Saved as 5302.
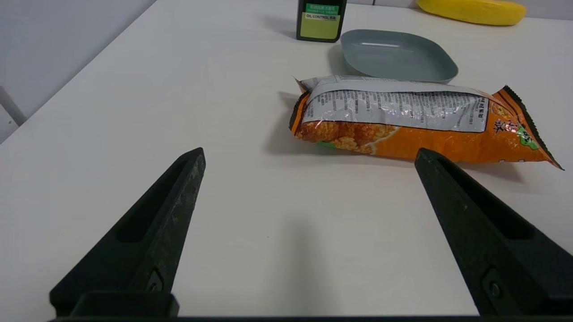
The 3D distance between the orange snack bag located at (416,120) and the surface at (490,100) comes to 6.5 centimeters.
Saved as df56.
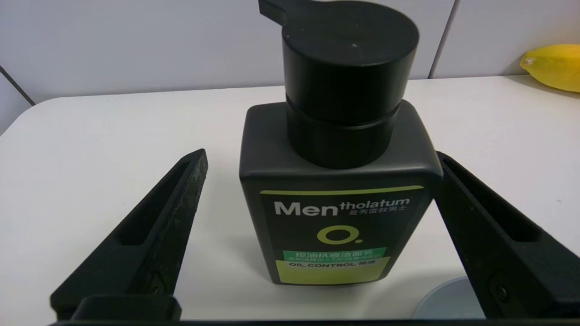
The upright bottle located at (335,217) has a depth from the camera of 10.0 centimeters.
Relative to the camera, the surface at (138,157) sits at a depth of 23.4 centimeters.
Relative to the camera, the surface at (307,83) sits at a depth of 6.7 centimeters.
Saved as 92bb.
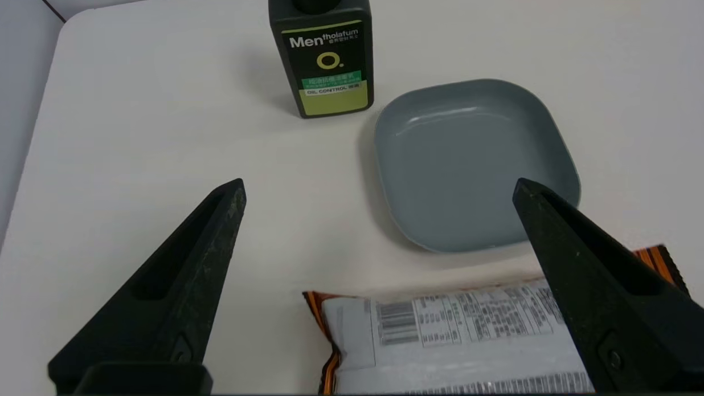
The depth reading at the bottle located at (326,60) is 25.0 centimeters.
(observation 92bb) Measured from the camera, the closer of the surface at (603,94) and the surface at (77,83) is the surface at (603,94).
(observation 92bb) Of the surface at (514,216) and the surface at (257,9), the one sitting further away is the surface at (257,9).
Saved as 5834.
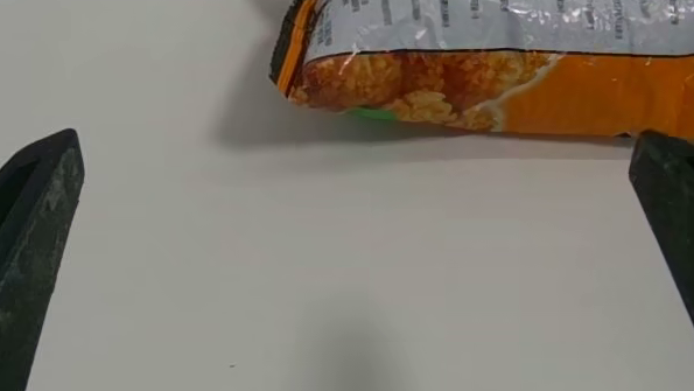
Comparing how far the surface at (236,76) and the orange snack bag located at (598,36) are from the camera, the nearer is the orange snack bag located at (598,36).
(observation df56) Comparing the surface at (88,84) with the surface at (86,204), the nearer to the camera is the surface at (86,204).
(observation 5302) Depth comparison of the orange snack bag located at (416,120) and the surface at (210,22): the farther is the surface at (210,22).
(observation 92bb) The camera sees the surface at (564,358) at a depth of 17.6 centimeters.
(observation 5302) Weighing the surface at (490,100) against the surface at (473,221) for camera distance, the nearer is the surface at (473,221).
